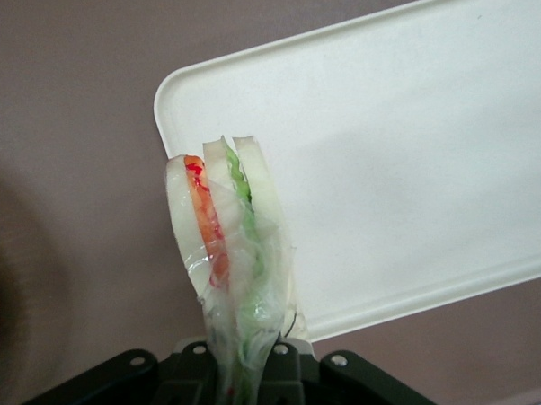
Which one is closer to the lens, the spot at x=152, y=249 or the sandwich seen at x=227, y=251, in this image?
the sandwich seen at x=227, y=251

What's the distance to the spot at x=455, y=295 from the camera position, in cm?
33.1cm

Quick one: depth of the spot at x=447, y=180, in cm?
31.2cm

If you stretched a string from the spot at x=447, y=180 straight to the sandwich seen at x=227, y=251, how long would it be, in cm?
24.8cm

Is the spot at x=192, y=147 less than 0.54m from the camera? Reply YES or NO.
YES

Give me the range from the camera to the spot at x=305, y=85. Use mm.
294mm

